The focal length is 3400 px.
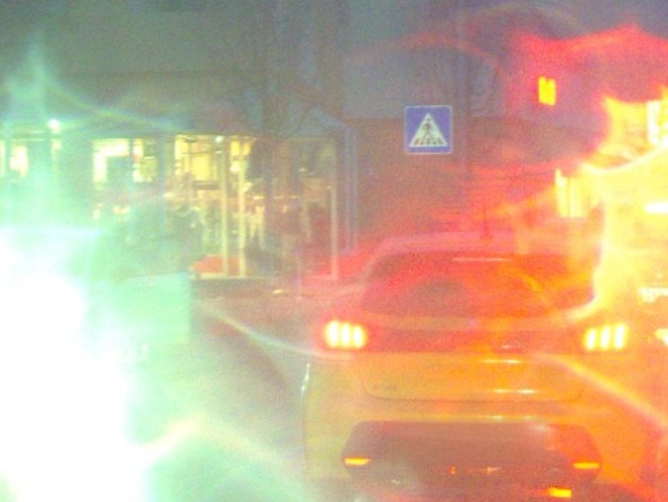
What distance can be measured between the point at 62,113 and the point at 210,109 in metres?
2.65

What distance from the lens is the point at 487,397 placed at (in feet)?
51.7

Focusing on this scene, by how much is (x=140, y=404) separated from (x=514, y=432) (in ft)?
58.9

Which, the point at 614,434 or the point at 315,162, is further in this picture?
the point at 315,162

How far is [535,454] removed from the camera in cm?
1572

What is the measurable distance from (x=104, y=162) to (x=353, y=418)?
4478 cm

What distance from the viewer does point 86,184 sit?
198ft

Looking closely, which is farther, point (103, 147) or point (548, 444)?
point (103, 147)

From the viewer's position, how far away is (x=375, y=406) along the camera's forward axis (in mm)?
15874

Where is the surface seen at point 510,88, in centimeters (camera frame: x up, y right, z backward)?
(251, 276, -5347)

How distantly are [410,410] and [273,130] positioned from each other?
37.9 meters

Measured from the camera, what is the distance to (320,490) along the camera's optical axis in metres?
15.9

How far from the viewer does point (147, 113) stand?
60365 mm

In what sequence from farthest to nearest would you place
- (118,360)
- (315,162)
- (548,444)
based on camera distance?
1. (315,162)
2. (118,360)
3. (548,444)

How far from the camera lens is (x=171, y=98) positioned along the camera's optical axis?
198 feet

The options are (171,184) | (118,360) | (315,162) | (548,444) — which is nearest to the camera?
(548,444)

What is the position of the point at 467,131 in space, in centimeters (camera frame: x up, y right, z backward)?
(186, 209, -5355)

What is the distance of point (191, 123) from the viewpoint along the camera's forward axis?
196ft

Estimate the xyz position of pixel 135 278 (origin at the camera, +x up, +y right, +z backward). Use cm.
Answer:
(-28, -196, -3348)

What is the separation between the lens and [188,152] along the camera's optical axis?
59.4 m

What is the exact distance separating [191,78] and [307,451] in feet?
146

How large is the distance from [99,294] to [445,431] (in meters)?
17.4
